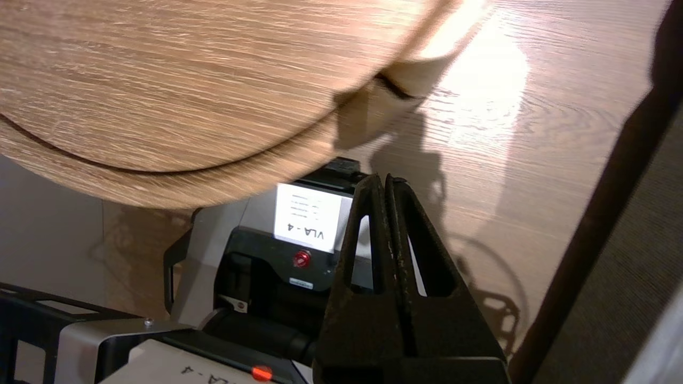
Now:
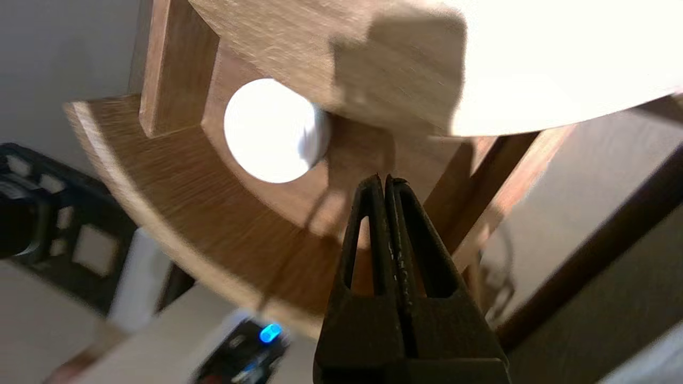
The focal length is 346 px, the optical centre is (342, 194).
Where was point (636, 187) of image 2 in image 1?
[598, 173]
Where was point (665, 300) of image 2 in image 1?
[650, 285]
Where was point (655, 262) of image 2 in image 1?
[633, 246]
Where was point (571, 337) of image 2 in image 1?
[579, 351]
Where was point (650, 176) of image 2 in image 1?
[607, 159]
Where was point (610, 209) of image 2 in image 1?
[582, 202]
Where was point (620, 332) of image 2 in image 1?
[620, 333]
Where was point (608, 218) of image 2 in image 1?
[584, 212]
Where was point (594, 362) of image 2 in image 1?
[606, 376]
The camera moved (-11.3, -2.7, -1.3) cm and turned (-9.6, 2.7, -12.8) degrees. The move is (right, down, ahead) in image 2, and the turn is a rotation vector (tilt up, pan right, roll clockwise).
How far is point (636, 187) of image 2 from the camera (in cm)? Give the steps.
Same point in image 1: (598, 173)
Lens distortion: small
Without the rotation = (598, 173) rotated by (9.6, -2.7, 12.8) degrees = (581, 171)
Disparity in x = 581 − 636 = -55 px
Pixels from centre = 581 − 342 = 239 px
Depth = (focal length × move right − pixels from centre × move ahead) ÷ disparity = (346 × (-11.3) − 239 × (-1.3)) ÷ (-55) = (-3909.8 − (-310.7)) ÷ (-55) = -3599.1 ÷ (-55) = 65.4 cm
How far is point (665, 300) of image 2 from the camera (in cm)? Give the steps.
Same point in image 1: (650, 285)
Lens distortion: small
Without the rotation = (650, 285) rotated by (9.6, -2.7, 12.8) degrees = (591, 282)
Disparity in x = 591 − 665 = -74 px
Pixels from centre = 591 − 342 = 249 px
Depth = (focal length × move right − pixels from centre × move ahead) ÷ disparity = (346 × (-11.3) − 249 × (-1.3)) ÷ (-74) = (-3909.8 − (-323.7)) ÷ (-74) = -3586.1 ÷ (-74) = 48.5 cm
